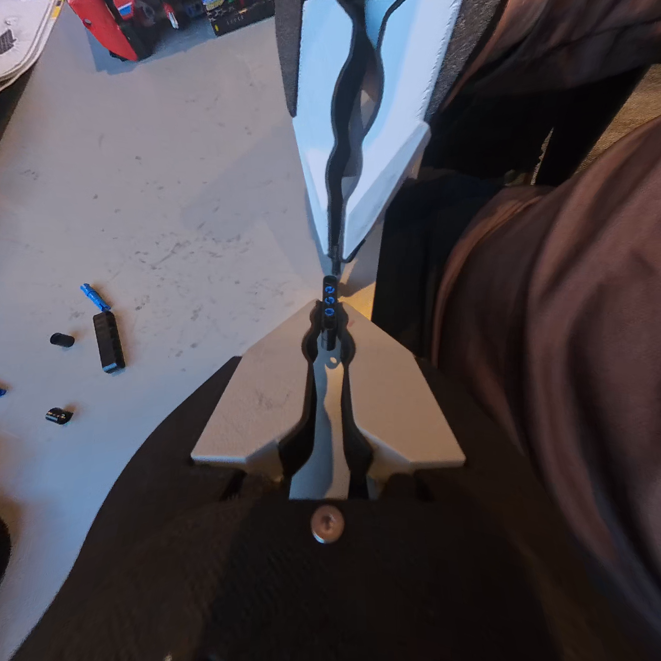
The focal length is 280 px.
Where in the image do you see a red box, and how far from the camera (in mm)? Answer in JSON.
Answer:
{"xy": [114, 32], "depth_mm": 225}

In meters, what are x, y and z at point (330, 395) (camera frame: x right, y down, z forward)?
(0.000, 0.035, 0.150)

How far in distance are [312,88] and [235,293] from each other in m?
0.110

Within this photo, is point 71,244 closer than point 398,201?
Yes

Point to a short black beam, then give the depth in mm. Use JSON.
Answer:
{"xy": [329, 311], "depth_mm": 132}

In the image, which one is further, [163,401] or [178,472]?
[163,401]

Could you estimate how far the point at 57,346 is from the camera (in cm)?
17.2

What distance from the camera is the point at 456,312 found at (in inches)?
8.28

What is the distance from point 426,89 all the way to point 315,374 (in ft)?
0.436

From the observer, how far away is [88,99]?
23.7 centimetres

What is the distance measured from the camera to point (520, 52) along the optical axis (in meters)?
0.181

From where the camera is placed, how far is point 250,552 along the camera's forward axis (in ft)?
0.152

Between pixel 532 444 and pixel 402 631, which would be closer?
pixel 402 631

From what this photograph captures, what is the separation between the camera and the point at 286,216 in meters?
0.186

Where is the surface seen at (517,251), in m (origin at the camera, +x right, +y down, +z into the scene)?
(0.115, -0.049, 0.171)

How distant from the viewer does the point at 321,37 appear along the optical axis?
4.54 inches

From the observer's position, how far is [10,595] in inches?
5.31

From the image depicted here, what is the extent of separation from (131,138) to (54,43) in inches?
6.60

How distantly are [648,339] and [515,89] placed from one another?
228 millimetres
